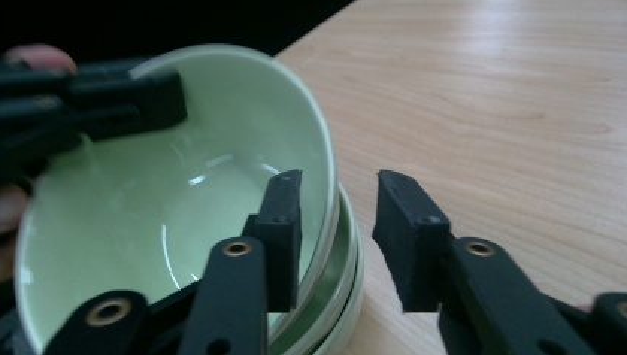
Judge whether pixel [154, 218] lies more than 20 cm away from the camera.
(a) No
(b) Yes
(a) No
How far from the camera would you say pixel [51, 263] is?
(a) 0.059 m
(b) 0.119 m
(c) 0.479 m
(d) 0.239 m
(b) 0.119 m
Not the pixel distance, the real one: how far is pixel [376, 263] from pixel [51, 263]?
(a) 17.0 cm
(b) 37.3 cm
(a) 17.0 cm
